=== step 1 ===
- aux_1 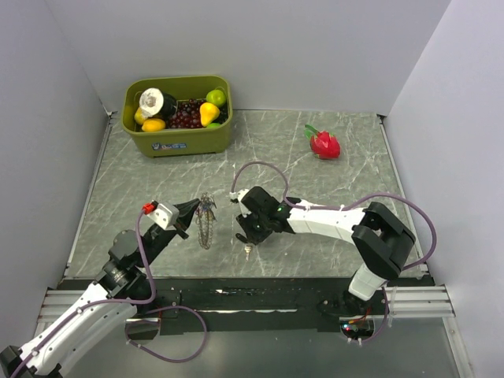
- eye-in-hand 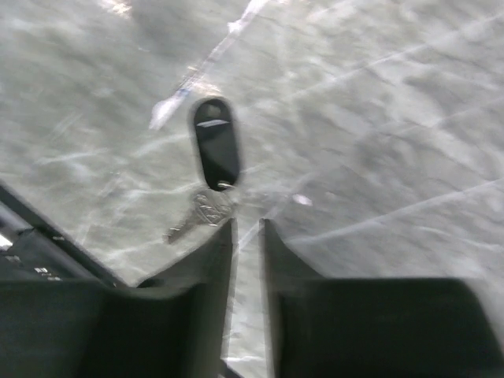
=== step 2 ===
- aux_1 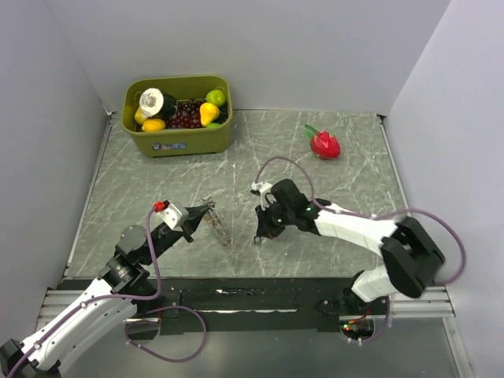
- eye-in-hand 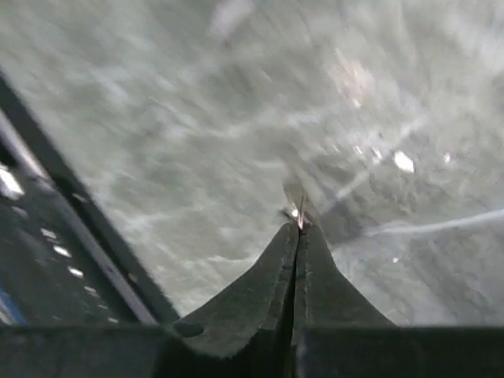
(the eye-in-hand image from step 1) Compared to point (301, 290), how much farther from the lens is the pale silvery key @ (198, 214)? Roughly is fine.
Close to 150 mm.

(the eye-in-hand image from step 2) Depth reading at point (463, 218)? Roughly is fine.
Roughly 171 mm.

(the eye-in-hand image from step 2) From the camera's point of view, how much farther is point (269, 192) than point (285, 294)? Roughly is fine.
I'd say 114 mm.

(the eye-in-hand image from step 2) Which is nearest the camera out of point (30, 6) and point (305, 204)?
Point (305, 204) is nearer the lens.

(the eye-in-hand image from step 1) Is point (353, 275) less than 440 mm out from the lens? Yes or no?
Yes.

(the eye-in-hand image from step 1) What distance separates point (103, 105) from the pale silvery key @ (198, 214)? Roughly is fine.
Close to 79 mm.

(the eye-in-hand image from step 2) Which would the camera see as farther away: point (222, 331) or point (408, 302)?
Point (408, 302), by depth.

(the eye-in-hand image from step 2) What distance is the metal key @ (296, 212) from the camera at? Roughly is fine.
Maybe 203 mm.

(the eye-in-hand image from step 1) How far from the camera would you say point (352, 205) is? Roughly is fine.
168 mm, roughly.

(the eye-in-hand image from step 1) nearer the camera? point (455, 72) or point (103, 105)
Point (455, 72) is nearer the lens.

